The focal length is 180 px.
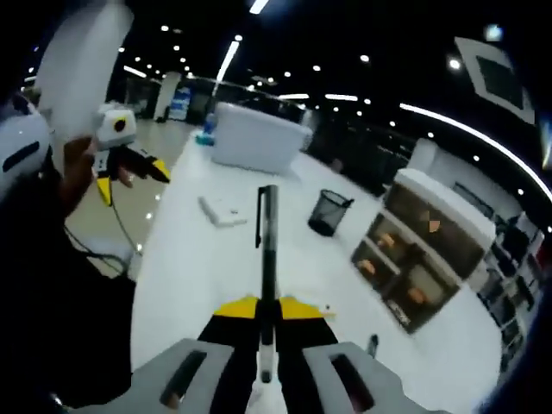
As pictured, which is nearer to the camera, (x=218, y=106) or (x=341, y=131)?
(x=218, y=106)

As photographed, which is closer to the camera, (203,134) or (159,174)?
(159,174)

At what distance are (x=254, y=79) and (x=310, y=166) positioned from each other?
5.492 m

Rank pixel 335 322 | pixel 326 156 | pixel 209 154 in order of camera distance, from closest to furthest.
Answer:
pixel 335 322, pixel 209 154, pixel 326 156

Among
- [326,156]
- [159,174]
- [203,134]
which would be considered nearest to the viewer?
[159,174]

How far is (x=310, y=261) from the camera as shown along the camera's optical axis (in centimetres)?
31.9

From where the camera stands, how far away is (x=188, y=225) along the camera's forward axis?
0.325 meters

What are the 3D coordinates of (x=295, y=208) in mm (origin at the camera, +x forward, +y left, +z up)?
(550, -74, 15)

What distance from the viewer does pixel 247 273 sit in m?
0.272

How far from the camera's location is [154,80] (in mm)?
4265

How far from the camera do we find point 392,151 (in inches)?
161.13

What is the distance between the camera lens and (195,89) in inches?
200.80

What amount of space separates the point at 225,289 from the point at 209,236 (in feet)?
0.385

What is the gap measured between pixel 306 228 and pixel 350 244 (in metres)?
0.130

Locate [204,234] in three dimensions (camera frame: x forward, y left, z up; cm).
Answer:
(32.0, 12.1, -3.9)

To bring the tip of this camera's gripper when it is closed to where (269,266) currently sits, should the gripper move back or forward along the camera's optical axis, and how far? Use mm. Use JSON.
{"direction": "back", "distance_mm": 21}

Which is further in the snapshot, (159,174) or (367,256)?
(367,256)

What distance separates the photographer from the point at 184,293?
20.3 centimetres

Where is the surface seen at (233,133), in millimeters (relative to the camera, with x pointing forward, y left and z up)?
(637, 142, 303)

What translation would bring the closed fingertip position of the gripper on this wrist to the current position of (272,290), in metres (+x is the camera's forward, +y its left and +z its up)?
(-0.023, 0.010, 0.009)

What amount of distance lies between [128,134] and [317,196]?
672 millimetres

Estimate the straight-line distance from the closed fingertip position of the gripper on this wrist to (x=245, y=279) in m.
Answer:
0.149

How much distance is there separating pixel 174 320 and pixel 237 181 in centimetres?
49.0

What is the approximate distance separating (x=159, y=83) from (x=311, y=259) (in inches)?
297.70

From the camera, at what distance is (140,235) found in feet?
4.416

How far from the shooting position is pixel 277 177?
30.70 inches

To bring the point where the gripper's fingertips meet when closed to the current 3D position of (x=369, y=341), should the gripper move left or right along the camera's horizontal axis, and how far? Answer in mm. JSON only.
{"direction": "right", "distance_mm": 139}
